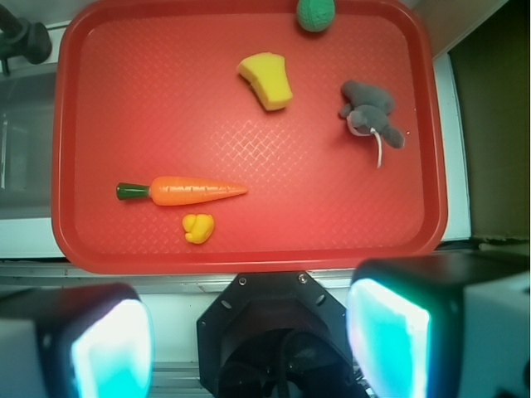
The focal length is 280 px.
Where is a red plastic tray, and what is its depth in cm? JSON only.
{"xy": [250, 248], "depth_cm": 29.1}
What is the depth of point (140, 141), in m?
0.296
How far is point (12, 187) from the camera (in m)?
0.315
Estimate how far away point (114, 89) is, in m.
0.300
